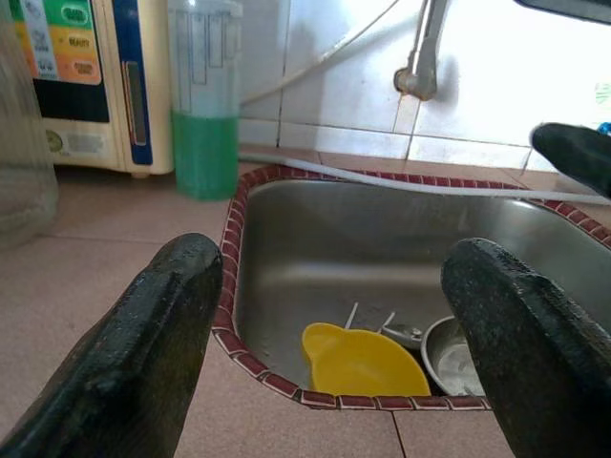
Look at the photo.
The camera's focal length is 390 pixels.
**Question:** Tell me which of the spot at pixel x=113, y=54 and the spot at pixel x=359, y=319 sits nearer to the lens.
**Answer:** The spot at pixel x=113, y=54.

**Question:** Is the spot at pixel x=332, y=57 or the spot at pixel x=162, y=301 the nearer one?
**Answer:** The spot at pixel x=162, y=301.

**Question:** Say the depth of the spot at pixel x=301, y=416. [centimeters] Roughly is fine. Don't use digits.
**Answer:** Nineteen centimetres.

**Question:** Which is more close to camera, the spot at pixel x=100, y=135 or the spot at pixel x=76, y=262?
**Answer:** The spot at pixel x=76, y=262.

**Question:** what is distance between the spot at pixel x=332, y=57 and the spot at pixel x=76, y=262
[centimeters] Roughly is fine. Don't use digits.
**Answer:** Thirty-nine centimetres.

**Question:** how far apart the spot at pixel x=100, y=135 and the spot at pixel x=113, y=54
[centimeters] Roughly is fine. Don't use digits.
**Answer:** Seven centimetres.

